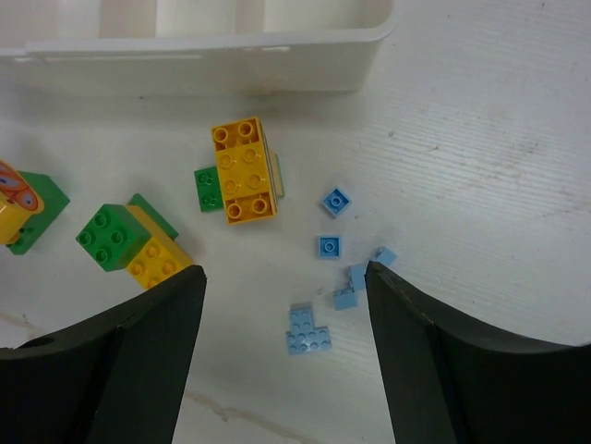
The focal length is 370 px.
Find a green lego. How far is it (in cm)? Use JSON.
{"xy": [56, 201], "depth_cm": 28.4}
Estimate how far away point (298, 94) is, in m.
0.269
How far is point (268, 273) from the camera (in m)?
0.273
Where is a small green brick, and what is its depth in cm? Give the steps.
Pixel: (206, 178)
Edge pixels: (204, 168), (212, 210)
Apparent span = sqrt((212 - 204)^2 + (210 - 168)^2) = 43 px
Real span ≈ 3.2 cm
Depth = focal length * real span / apparent span = 370 * 3.2 / 43 = 27.5 cm
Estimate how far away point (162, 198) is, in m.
0.286
